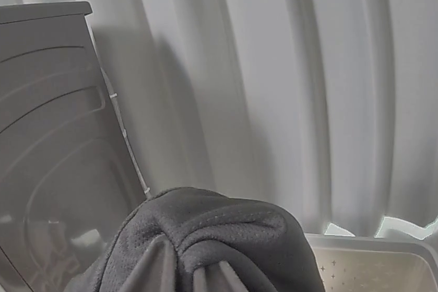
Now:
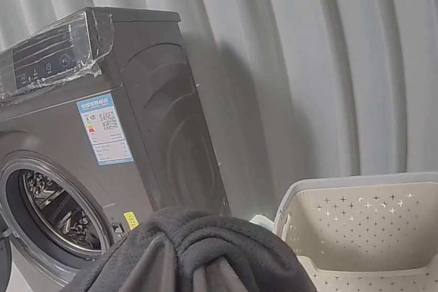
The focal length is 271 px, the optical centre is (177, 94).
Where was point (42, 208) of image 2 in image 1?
out of view
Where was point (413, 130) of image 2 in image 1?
[401, 153]
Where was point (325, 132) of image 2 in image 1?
[287, 152]
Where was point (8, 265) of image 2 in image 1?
out of view
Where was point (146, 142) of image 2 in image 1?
out of view
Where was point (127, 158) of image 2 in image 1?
out of view
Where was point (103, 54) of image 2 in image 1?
out of view
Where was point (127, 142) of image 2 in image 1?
out of view
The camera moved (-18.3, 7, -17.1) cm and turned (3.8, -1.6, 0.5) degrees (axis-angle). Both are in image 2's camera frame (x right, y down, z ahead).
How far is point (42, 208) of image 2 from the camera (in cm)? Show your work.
Same point in image 1: out of view, so can't triangulate
Estimated depth ≈ 70.8 cm
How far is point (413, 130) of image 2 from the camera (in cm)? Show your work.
Same point in image 1: (401, 153)
Lens distortion: too large to triangulate
Estimated depth ≈ 73.6 cm
